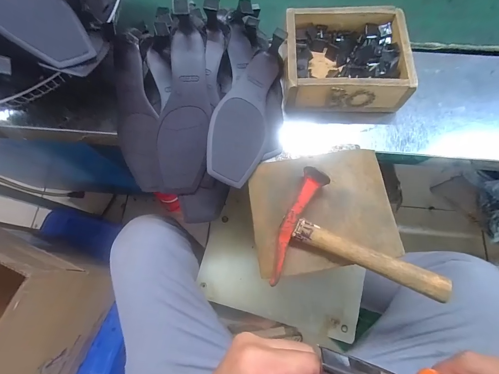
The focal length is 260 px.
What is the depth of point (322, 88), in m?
0.386
